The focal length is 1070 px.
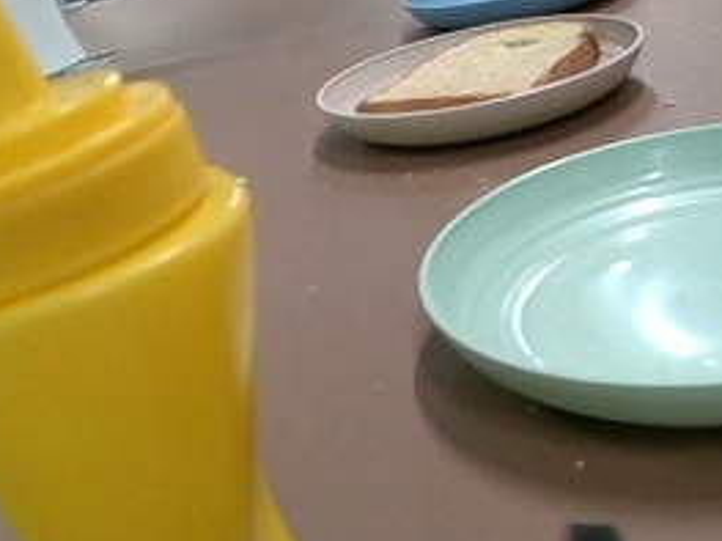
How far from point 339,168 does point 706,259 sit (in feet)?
0.850

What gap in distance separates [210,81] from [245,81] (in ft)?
0.155

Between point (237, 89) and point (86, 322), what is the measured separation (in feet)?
2.518

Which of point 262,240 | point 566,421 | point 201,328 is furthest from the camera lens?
point 262,240

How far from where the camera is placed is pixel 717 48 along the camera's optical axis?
0.635 metres

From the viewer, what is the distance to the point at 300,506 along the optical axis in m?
0.305

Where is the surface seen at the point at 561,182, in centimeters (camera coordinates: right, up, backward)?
(8.2, 3.6, -42.8)

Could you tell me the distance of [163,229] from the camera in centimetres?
9.1

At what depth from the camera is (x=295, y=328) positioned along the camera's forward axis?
0.412 meters

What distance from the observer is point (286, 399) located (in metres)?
0.364

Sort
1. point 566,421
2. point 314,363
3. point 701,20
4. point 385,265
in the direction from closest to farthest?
1. point 566,421
2. point 314,363
3. point 385,265
4. point 701,20

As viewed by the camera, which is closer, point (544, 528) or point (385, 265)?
point (544, 528)

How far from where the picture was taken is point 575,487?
0.924ft

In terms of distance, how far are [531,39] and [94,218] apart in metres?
0.618

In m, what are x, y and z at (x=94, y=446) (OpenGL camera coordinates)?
(-0.024, -0.016, -0.098)

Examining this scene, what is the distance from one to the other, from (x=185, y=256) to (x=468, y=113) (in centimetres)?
46.9

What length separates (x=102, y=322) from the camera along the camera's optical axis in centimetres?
8.9

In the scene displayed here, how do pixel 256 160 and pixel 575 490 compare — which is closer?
pixel 575 490

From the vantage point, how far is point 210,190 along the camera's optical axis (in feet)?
0.325

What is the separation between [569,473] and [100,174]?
0.734 ft

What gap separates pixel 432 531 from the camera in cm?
28.0

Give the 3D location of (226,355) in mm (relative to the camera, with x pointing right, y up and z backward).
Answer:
(-12, -8, -100)

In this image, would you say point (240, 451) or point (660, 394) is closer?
point (240, 451)
